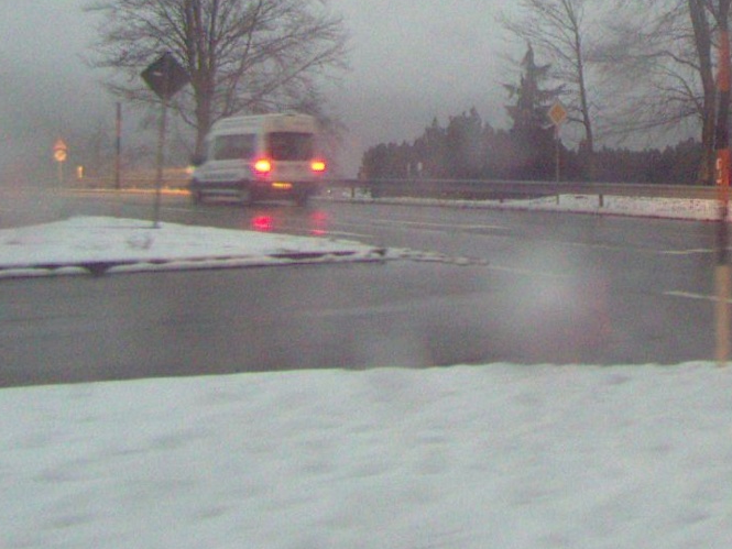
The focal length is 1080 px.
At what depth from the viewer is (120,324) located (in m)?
8.79

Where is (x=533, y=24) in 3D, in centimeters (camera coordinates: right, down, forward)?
(543, -778, 3434)

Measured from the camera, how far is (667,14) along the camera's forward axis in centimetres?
3336

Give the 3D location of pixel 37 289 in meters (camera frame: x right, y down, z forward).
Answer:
(-2.91, 0.10, 10.36)

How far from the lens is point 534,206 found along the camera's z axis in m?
29.3

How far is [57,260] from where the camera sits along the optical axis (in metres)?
12.5

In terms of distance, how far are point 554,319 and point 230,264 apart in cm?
551

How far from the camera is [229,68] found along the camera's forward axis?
4486 cm

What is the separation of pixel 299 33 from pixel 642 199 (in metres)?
20.4

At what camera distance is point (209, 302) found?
9.45 meters

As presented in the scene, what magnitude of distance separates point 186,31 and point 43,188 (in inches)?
798

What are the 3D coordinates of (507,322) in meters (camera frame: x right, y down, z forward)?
(1.16, 0.38, 8.83)

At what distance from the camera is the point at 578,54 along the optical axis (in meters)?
34.6

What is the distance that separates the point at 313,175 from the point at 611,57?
953cm

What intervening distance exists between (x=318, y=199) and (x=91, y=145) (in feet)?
118

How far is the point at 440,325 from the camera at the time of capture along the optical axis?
8.75 m

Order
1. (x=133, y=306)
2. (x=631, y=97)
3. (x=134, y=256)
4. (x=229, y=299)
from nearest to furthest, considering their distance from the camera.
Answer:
(x=133, y=306) → (x=229, y=299) → (x=134, y=256) → (x=631, y=97)

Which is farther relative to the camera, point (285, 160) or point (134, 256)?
point (285, 160)

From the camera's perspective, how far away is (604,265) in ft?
42.9

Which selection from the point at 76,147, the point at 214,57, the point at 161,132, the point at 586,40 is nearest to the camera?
the point at 161,132

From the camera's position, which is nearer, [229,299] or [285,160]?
[229,299]

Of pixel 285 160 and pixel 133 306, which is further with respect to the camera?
pixel 285 160

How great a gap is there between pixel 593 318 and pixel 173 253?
231 inches
